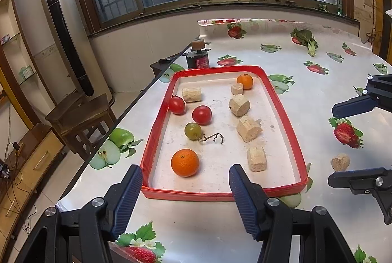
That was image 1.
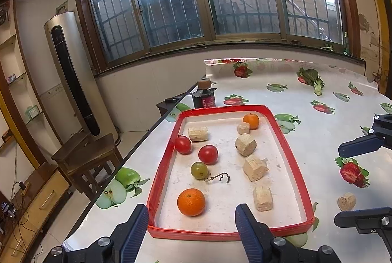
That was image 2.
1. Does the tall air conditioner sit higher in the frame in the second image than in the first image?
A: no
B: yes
A
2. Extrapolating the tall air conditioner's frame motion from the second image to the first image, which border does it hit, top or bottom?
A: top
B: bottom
A
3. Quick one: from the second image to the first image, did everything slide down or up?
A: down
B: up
B
